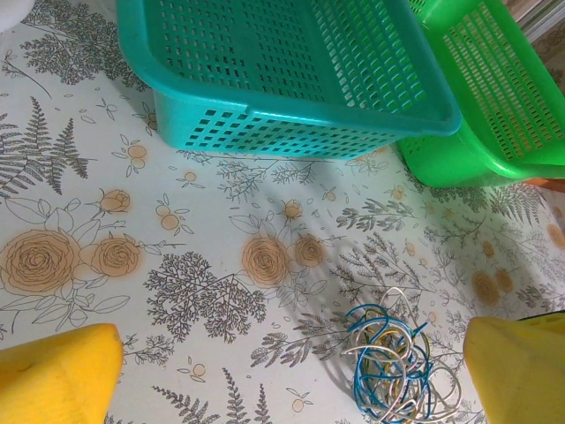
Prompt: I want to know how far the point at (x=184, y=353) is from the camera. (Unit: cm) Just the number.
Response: 21.7

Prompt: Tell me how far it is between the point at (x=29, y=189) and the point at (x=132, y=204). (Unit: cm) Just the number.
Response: 6.1

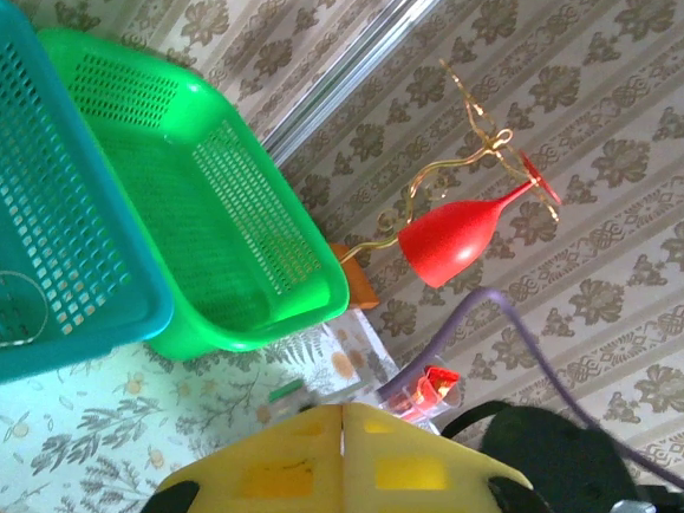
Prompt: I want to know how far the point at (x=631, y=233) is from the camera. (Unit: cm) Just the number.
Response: 63.1

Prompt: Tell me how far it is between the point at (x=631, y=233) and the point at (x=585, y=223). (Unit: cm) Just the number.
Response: 5.8

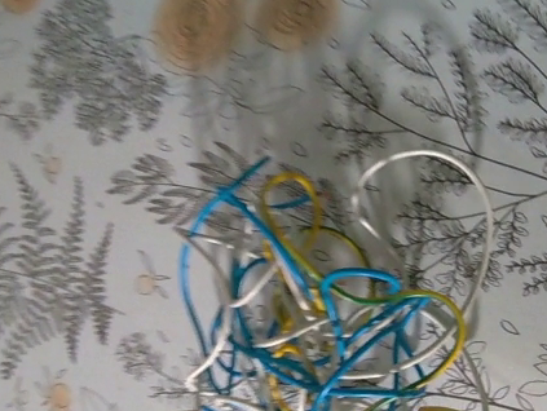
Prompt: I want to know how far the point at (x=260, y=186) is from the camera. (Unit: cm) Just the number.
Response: 17.9

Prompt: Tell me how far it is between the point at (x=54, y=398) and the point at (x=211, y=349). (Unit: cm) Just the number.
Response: 8.6

